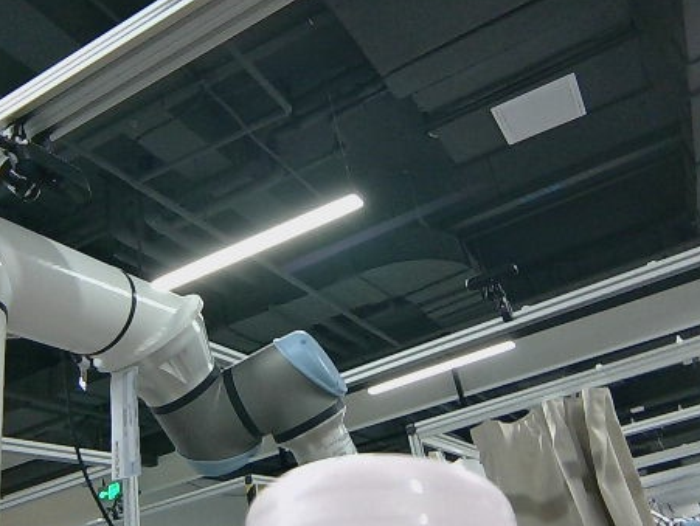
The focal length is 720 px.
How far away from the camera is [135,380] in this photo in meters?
0.960

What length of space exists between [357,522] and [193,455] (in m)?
0.957

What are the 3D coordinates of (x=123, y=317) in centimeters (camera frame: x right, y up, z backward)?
(-28.9, -6.9, -90.9)

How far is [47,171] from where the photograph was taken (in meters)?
0.675

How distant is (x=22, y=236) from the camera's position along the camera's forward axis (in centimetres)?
80.1

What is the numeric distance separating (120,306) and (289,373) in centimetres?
25.5

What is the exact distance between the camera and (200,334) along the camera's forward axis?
102.1cm

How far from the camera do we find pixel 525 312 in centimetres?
165.0

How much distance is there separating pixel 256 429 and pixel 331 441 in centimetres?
11.0

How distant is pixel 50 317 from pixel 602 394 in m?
1.674

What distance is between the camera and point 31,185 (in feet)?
2.243

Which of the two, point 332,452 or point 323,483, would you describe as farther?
point 332,452

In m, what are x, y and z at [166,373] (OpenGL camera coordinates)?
(-0.250, -0.151, -0.977)

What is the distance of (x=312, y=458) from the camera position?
103.5 cm

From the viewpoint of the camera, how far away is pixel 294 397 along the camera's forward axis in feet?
3.309

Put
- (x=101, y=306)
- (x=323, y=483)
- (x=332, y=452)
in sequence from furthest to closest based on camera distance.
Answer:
1. (x=332, y=452)
2. (x=101, y=306)
3. (x=323, y=483)

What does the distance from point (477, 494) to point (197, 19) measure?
623 mm

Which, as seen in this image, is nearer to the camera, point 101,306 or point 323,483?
point 323,483

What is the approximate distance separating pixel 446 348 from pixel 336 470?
162.0 cm

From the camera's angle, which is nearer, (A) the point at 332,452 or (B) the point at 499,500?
(B) the point at 499,500

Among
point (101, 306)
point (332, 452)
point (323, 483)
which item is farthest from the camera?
point (332, 452)

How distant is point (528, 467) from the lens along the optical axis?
215.1 centimetres

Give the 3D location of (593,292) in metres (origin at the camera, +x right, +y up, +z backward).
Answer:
(0.533, -0.064, -1.600)
